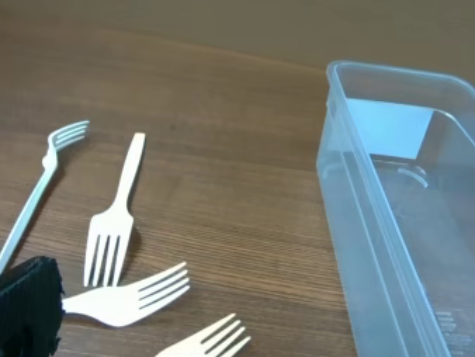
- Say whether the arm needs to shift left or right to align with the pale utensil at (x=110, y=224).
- left
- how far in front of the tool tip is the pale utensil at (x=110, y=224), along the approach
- 18.0 centimeters
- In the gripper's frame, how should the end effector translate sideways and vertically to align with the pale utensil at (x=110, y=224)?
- left 11.9 centimeters / down 13.3 centimeters
